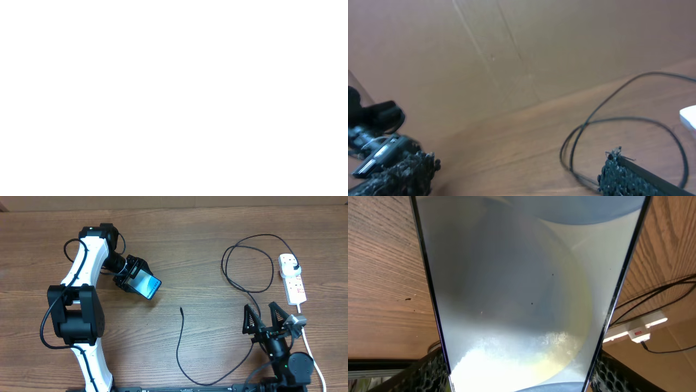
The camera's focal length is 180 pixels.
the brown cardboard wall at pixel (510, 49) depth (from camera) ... 61.5 centimetres.
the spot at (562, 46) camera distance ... 57.2 centimetres.
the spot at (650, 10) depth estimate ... 47.5 centimetres.
